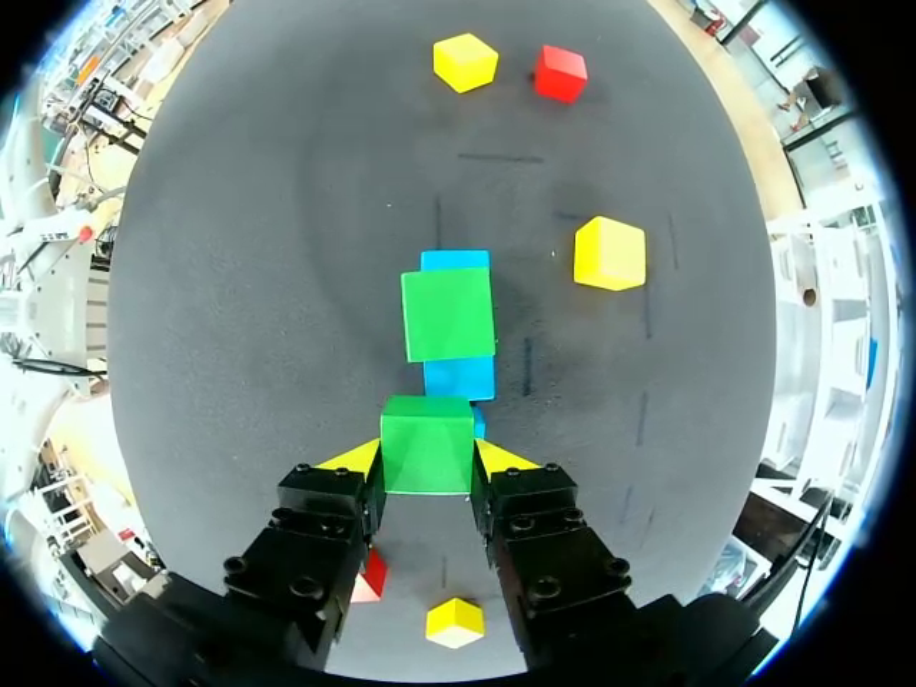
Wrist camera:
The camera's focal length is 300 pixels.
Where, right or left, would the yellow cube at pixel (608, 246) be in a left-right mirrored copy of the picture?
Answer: left
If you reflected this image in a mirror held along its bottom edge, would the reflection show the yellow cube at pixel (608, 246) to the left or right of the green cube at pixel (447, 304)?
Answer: right
